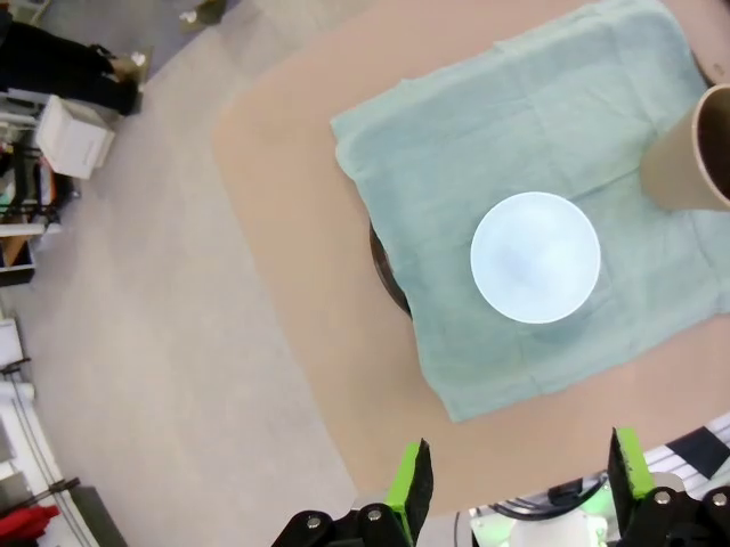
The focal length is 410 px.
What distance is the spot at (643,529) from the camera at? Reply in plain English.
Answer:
The spot at (643,529) sits about 6.3cm away.
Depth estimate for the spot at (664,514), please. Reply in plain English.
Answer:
6.1cm or so.
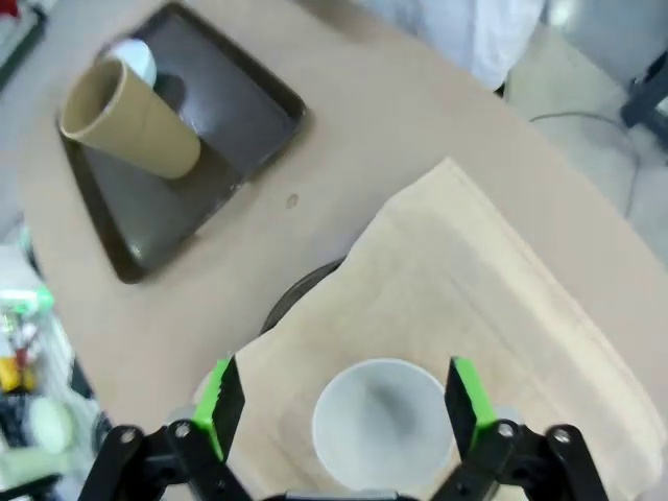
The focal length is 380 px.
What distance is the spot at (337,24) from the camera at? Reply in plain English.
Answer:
The spot at (337,24) sits about 41.3cm away.
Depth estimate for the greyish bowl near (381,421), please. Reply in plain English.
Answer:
31.1cm or so.
